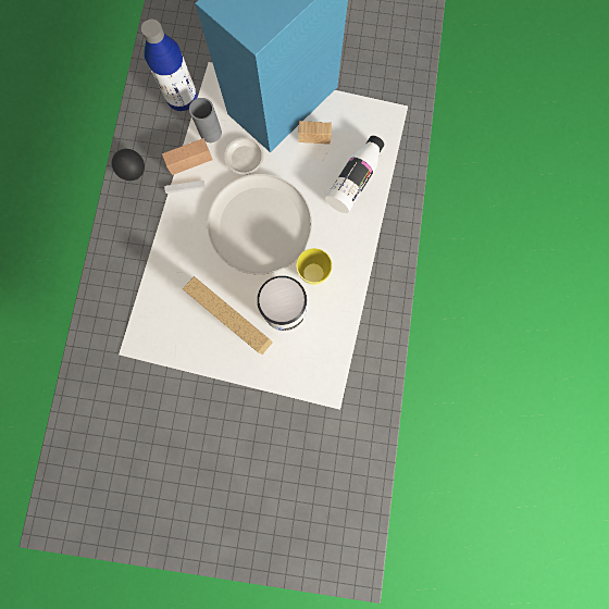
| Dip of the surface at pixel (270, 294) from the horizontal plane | 0 degrees |
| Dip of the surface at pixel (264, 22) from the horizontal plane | 0 degrees |
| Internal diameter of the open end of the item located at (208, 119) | 3.6 cm |
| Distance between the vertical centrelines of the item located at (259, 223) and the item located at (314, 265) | 12.7 cm |
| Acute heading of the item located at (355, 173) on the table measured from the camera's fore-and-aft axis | 30 degrees |
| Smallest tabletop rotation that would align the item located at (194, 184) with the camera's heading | 80 degrees |
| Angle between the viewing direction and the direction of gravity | 9 degrees |
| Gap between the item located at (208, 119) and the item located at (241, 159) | 2.7 cm |
